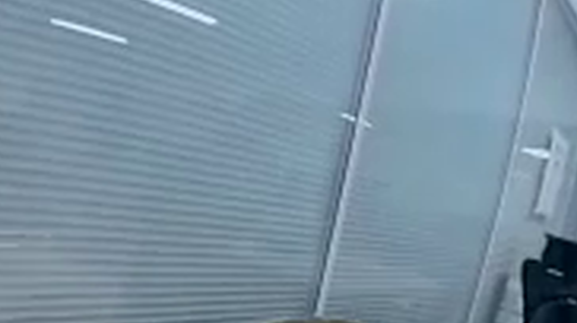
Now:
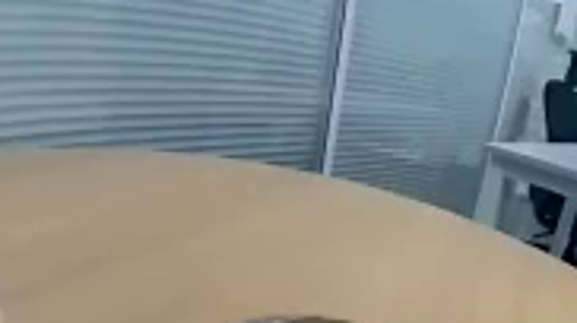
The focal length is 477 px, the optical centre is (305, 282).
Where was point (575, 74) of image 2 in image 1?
[550, 256]
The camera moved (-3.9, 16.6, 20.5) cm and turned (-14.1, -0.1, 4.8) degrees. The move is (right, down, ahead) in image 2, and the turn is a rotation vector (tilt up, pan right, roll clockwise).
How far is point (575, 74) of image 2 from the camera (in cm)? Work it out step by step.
Same point in image 1: (550, 256)
Lens distortion: too large to triangulate
Depth by eye ≈ 182.4 cm
